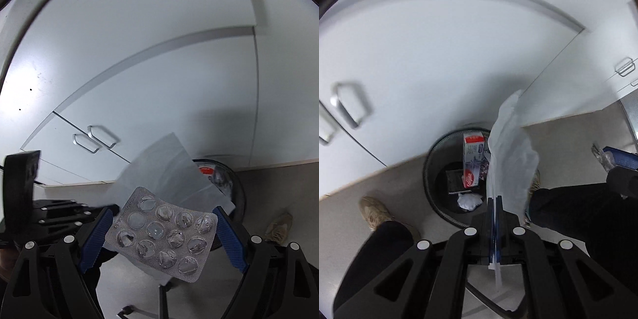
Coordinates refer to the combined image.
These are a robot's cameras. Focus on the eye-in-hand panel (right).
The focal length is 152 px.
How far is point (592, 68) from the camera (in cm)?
31.3
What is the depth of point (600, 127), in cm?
116.5
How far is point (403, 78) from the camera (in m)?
0.15
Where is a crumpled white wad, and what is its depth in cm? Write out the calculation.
Location: (469, 201)
Edges: (457, 200), (482, 203)
Size in pixels = √((482 − 457)² + (203 − 200)²) = 25 px
Actual size ≈ 9.4 cm
Distance from the camera = focal length × actual size / size in pixels = 152 × 9.4 / 25 = 57.2 cm
